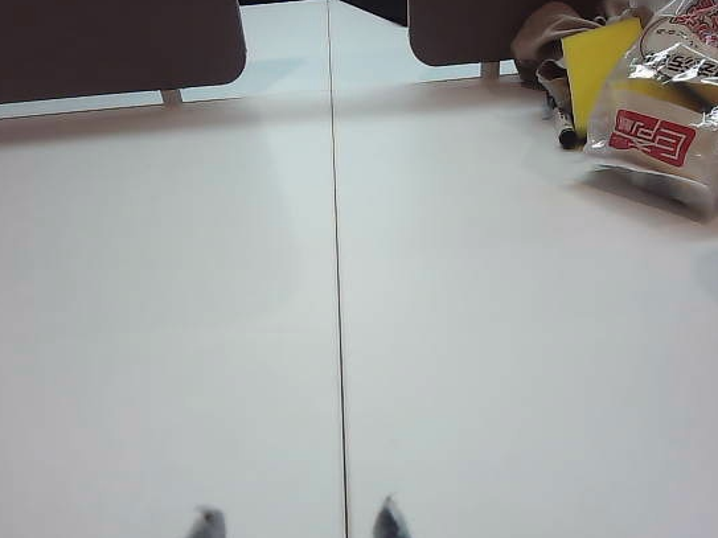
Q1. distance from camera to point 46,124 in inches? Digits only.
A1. 28.7

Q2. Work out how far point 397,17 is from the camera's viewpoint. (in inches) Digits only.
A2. 44.6

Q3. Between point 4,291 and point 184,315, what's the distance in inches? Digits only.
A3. 5.6

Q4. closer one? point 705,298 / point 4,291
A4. point 705,298

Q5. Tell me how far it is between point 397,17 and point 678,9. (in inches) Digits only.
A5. 28.4

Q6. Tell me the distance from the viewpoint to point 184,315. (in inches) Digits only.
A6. 14.8

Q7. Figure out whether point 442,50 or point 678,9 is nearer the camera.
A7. point 678,9

